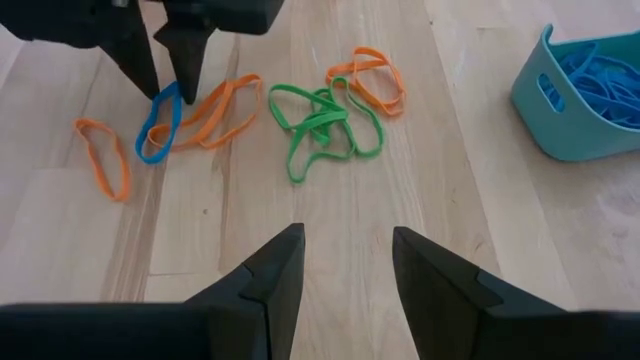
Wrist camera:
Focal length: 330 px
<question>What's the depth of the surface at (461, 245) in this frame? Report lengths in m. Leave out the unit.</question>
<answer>0.226</answer>
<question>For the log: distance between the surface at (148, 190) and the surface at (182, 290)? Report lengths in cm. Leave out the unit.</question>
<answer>7.7</answer>
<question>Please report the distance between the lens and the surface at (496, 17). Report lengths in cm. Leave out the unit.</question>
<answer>33.4</answer>
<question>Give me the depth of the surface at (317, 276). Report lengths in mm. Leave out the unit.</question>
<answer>211</answer>
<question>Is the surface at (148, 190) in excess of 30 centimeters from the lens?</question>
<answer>No</answer>
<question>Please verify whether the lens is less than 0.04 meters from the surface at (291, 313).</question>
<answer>No</answer>
